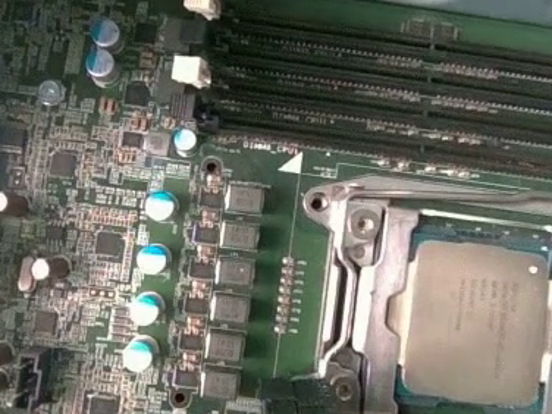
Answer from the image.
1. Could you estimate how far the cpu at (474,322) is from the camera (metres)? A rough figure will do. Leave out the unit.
0.17
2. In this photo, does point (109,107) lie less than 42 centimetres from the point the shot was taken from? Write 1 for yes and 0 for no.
1
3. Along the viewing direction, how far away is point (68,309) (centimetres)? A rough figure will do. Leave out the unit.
17
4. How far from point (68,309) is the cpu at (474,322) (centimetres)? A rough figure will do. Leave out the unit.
12
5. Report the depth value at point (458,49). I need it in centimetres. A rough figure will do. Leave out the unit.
18
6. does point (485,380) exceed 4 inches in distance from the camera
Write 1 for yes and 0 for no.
1
